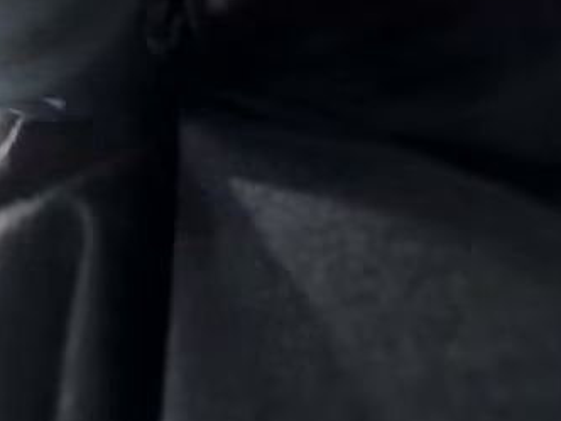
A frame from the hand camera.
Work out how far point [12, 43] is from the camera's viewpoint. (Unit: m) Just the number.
0.072

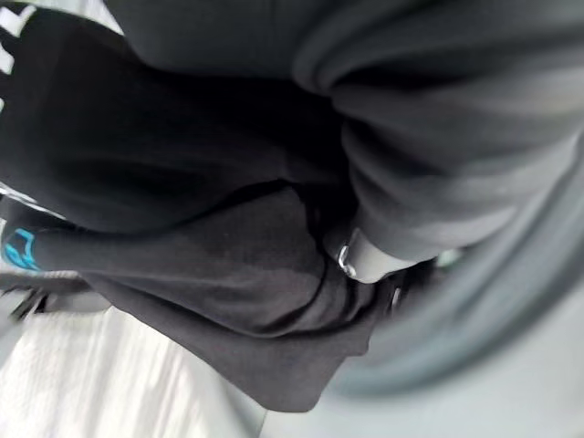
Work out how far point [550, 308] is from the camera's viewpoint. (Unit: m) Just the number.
0.105

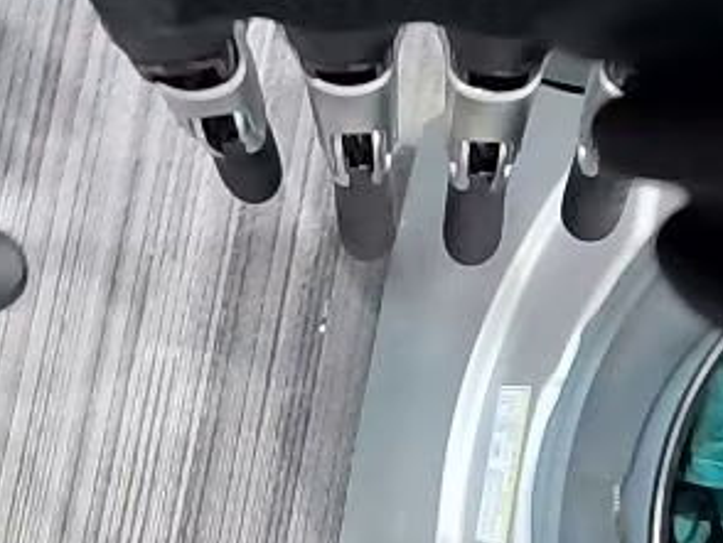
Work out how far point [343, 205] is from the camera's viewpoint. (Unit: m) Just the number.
0.175

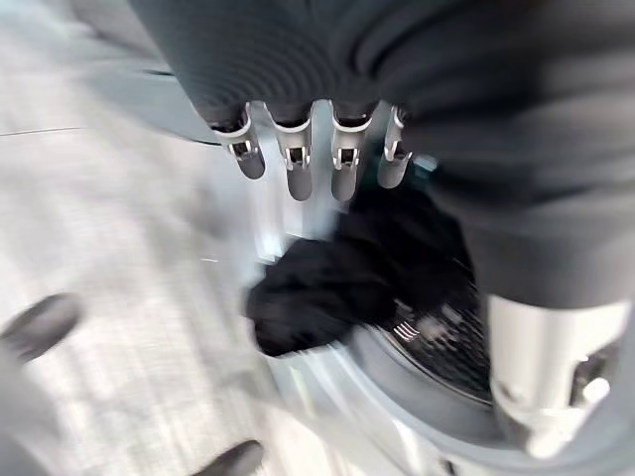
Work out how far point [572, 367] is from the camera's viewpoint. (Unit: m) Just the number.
0.081

